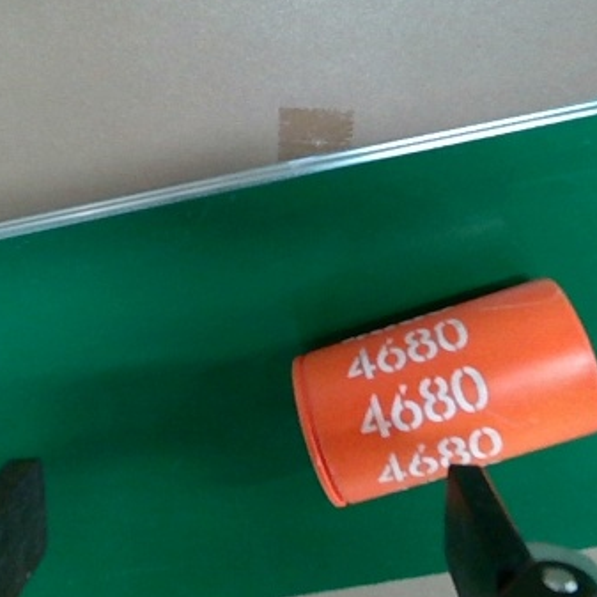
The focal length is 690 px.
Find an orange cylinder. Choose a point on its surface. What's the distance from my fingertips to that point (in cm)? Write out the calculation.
Where the fingertips would meet: pixel (251, 482), depth ≈ 16.4 cm
Orange cylinder: pixel (491, 379), depth ≈ 18.6 cm
Forward = object depth - fingertip depth = 18.6 - 16.4 = 2.2 cm
Right of the fingertips ≈ 6.4 cm
Down from the fingertips ≈ -2.0 cm
Distance = sqrt(forward^2 + right^2 + down^2) = sqrt(2.2^2 + 6.4^2 + (-2.0)^2) = 7.1 cm
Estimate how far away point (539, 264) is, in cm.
20.9
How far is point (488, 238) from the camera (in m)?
0.207
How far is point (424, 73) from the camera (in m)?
0.266
